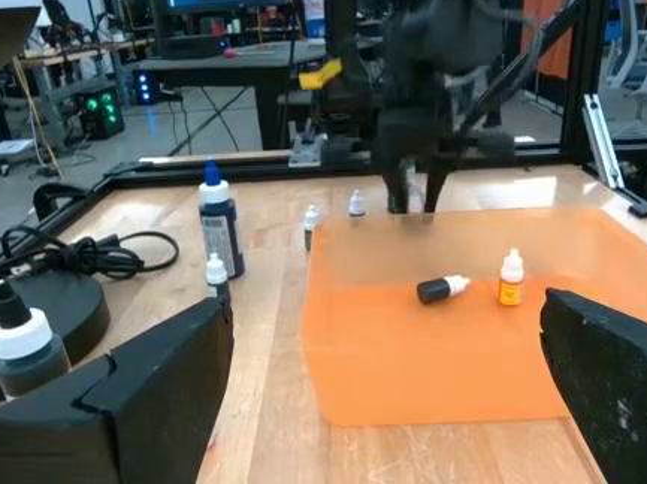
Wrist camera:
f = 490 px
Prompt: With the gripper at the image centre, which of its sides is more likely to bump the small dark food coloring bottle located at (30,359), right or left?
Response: Left.

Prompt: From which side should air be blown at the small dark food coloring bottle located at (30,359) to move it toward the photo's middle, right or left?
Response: Left.

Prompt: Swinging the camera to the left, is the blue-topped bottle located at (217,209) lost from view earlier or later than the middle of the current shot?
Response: Later.

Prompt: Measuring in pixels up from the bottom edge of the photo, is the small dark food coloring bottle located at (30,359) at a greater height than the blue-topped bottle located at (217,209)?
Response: No.

